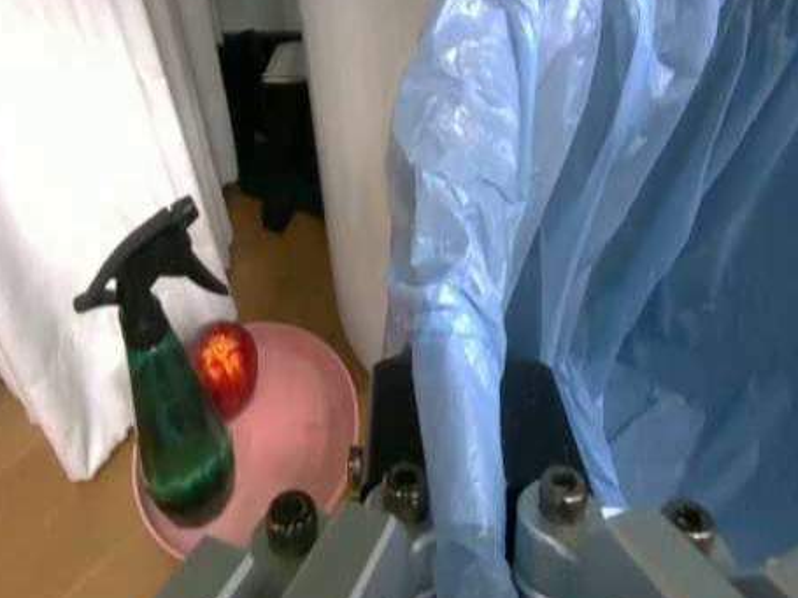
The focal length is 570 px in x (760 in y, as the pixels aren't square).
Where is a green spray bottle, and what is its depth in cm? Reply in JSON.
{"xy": [181, 430], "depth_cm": 46.4}
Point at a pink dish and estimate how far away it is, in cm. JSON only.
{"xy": [293, 434], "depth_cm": 56.7}
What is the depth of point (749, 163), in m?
0.202
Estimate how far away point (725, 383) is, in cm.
24.2
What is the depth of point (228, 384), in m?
0.528
